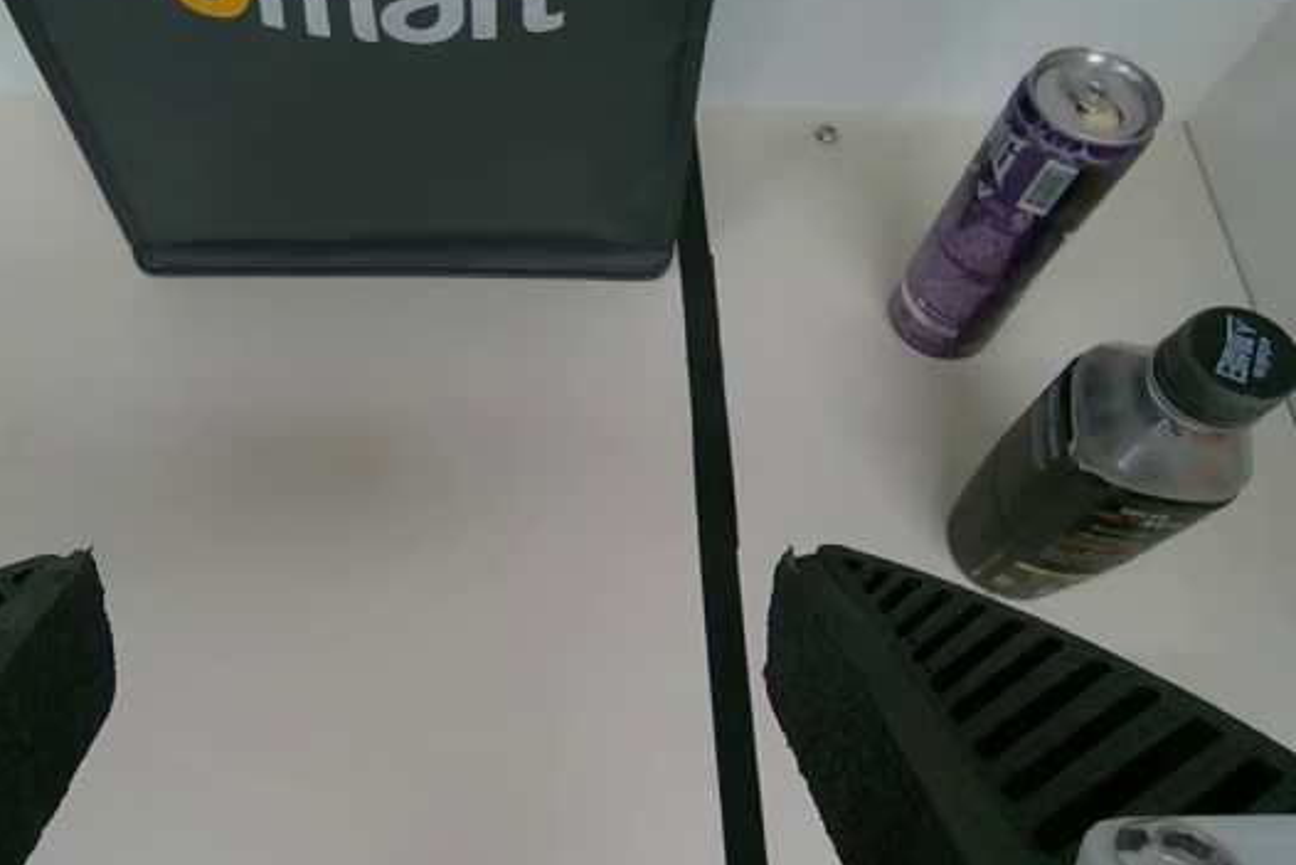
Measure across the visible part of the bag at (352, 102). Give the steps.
Actual span ~ 27.8 cm
Endpoints: (57, 102), (693, 102)
Span in pixels = 693 - 57 = 636 px
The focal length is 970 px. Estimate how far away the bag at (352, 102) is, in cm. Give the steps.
Depth = focal length * actual span / span in pixels = 970 * 27.8 / 636 = 42.4 cm
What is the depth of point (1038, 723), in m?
0.082
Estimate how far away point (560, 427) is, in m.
0.493
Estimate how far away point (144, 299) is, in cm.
52.3
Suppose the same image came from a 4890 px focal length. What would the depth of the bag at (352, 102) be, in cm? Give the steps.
Depth = focal length * actual span / span in pixels = 4890 * 27.8 / 636 = 213.7 cm
